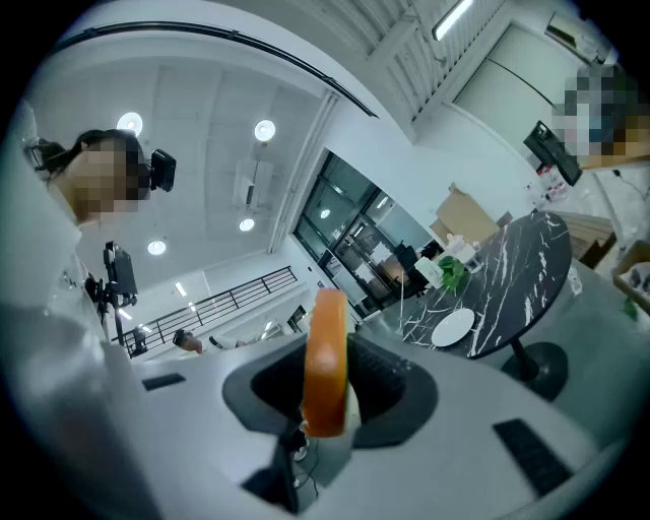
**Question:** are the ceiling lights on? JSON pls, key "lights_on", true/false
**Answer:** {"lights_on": true}

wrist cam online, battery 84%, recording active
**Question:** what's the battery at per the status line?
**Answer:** The battery is at 84%.

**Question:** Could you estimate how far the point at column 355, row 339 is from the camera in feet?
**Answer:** 0.3 feet.

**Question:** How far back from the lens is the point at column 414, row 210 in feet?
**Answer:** 9.6 feet.

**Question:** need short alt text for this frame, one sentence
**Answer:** Fisheye view of a bright, high-ceilinged room with an orange object in front of the camera and a person wearing head-mounted gear on the left.

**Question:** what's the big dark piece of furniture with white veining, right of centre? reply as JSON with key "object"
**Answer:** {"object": "table"}

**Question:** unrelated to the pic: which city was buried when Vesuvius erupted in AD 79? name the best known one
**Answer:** Pompeii

